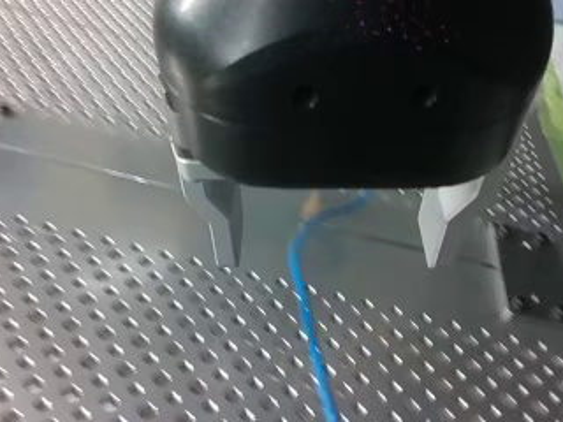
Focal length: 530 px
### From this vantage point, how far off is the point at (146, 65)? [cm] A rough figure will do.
In camera coordinates, the point at (146, 65) has a depth of 56 cm.

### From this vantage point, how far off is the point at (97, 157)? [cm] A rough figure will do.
The z-distance from the camera to the point at (97, 157) is 43 cm.

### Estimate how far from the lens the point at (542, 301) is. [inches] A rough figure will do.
The distance from the camera to the point at (542, 301) is 15 in.

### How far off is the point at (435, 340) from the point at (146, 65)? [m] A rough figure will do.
Taking depth into account, the point at (146, 65) and the point at (435, 340) are 0.40 m apart.

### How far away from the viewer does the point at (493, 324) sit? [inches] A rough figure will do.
The point at (493, 324) has a depth from the camera of 14 in.

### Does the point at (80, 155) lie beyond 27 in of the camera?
No

